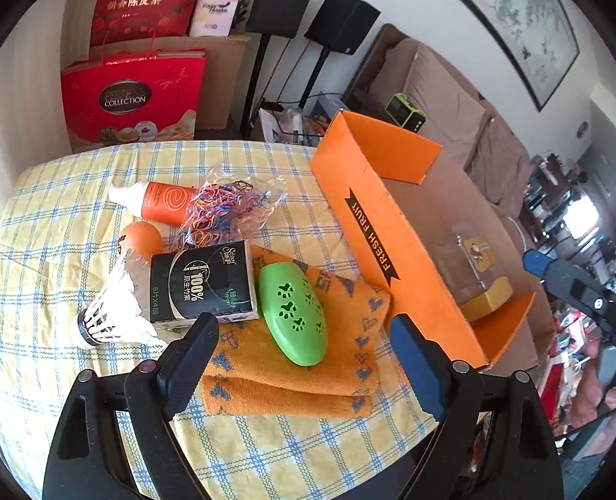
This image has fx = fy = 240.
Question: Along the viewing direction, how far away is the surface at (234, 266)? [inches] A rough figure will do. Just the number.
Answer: 6

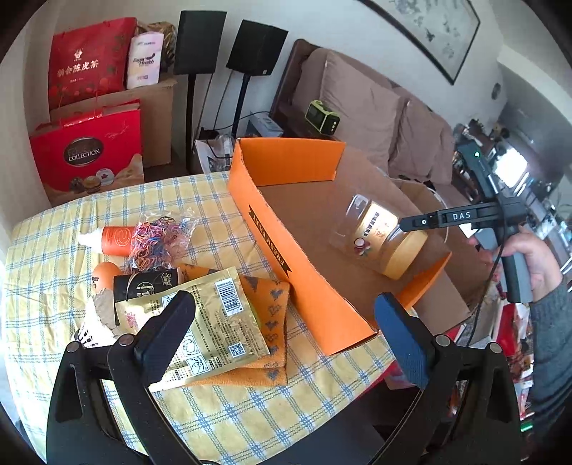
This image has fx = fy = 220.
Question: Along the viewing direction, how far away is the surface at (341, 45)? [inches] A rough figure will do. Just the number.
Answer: 33

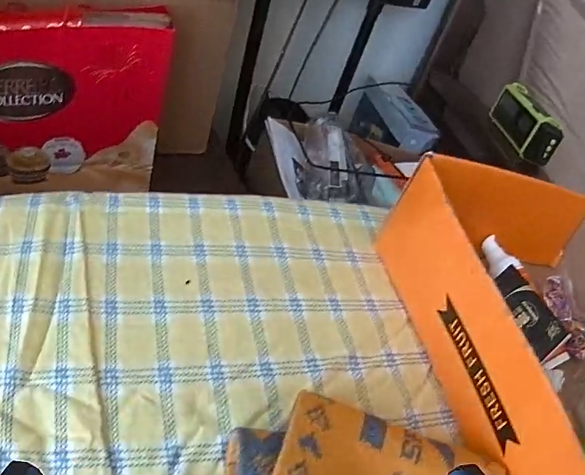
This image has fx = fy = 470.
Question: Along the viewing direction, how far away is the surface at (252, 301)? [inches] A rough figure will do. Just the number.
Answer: 12

